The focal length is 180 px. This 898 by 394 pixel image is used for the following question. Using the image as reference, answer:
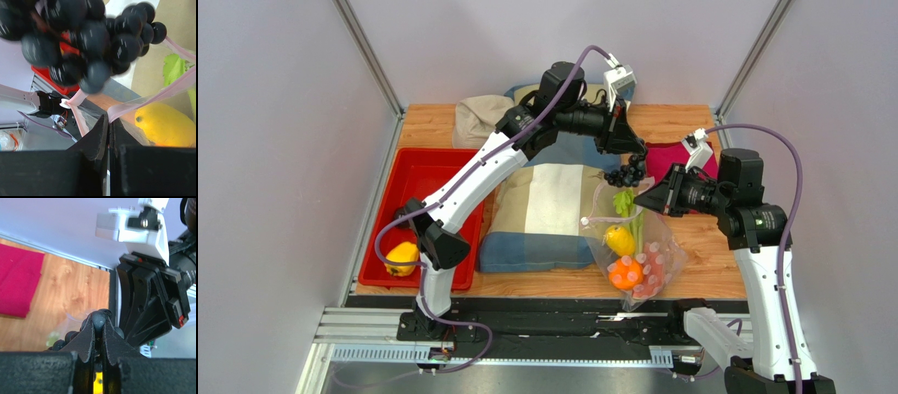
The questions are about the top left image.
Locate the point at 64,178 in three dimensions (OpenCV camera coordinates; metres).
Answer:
(-0.006, 0.014, 0.032)

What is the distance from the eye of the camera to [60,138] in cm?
72.8

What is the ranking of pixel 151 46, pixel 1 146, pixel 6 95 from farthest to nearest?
pixel 1 146, pixel 6 95, pixel 151 46

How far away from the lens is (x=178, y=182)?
29 mm

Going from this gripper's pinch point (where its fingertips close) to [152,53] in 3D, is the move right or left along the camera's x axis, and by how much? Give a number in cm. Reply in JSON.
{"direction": "right", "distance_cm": 8.3}

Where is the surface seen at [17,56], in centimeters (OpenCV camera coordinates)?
(-36.3, -18.9, 81.5)

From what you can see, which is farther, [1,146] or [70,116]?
[1,146]

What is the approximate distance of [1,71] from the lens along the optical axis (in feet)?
2.631

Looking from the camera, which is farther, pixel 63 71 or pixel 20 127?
pixel 20 127

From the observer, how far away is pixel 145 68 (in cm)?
30.4

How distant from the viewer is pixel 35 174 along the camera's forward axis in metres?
0.032

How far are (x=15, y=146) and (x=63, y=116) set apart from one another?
1.454ft

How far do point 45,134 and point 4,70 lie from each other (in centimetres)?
34.0

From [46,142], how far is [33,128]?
0.466 feet

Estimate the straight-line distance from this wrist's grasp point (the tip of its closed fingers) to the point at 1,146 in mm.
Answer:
928

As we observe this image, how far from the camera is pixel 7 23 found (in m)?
0.082

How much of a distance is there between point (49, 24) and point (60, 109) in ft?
1.995

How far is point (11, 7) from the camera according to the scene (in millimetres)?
80

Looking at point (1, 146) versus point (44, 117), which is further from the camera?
point (1, 146)

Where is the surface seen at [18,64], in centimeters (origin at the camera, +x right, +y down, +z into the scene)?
(-36.9, -15.4, 83.5)

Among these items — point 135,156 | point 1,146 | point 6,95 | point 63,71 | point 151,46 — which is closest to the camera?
point 135,156

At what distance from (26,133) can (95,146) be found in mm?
966

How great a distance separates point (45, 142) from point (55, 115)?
0.204 metres

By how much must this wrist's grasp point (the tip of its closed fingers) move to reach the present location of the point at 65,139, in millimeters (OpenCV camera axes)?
(-134, 149, 554)

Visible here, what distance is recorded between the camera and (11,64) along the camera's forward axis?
81.4cm

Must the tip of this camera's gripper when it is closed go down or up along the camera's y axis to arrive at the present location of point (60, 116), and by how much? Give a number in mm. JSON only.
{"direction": "down", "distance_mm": 61}

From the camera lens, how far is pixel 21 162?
0.034 metres
